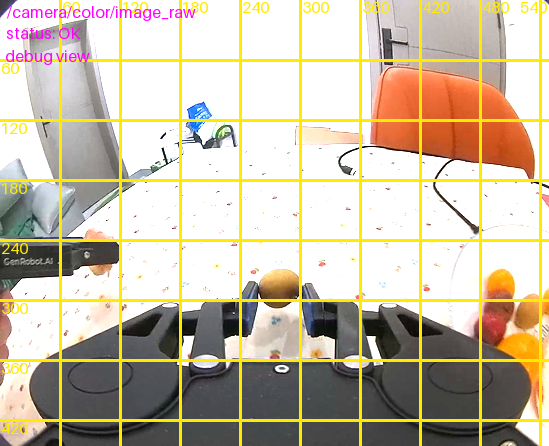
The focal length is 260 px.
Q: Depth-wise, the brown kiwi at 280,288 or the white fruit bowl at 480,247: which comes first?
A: brown kiwi
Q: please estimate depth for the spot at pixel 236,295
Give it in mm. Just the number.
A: 194
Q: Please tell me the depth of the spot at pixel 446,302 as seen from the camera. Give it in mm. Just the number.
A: 159
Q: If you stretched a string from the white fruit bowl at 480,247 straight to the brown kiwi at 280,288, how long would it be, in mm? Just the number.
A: 156
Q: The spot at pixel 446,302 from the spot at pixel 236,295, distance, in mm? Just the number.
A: 164
